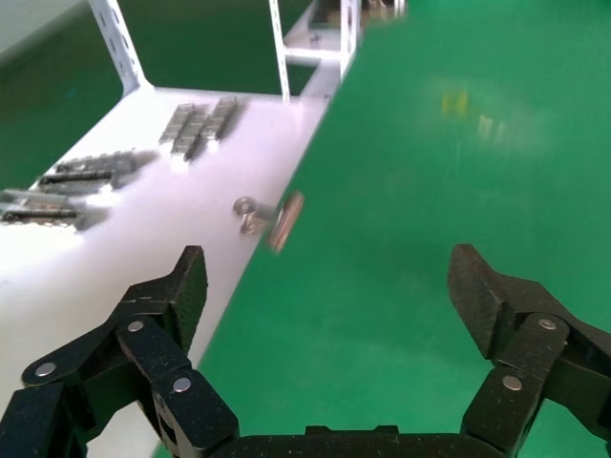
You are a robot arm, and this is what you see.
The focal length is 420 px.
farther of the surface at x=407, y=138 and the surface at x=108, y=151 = the surface at x=108, y=151
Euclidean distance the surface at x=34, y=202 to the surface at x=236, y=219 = 0.279 metres
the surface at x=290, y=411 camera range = 0.279 metres
